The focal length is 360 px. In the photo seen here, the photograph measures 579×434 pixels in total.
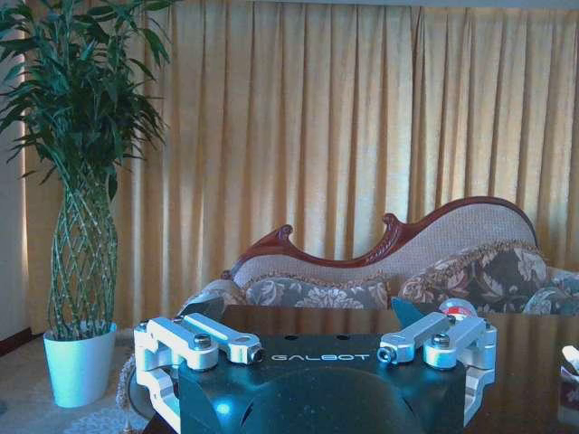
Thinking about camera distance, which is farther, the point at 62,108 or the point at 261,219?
the point at 261,219

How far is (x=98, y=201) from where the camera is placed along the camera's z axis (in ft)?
5.891

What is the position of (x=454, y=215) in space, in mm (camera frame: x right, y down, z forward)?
(876, -26, 1911)

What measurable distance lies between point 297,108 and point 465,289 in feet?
5.026

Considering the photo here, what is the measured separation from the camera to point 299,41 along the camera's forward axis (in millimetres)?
2392

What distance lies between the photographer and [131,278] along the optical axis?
2.455m

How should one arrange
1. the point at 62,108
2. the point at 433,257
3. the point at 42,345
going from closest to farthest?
the point at 62,108
the point at 433,257
the point at 42,345

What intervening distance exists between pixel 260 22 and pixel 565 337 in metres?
2.445

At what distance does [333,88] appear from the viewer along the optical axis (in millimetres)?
2406

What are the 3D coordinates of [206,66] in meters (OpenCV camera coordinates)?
(-0.575, -1.042, 2.400)

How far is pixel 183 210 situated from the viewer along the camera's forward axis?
2463 millimetres

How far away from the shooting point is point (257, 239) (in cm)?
245.1

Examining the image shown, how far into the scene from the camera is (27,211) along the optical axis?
7.919ft

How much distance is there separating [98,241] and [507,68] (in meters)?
2.793

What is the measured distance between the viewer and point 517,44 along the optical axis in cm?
241.7

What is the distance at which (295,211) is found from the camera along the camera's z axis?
2463 mm

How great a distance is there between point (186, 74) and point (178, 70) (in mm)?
60

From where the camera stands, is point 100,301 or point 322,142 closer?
point 100,301

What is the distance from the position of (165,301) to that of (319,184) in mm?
1344

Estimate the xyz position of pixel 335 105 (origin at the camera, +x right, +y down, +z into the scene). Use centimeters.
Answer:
(29.5, -78.1, 241.3)

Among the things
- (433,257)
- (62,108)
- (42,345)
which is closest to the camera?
(62,108)

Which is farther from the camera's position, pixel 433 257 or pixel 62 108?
pixel 433 257

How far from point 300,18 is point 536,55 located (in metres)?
1.633
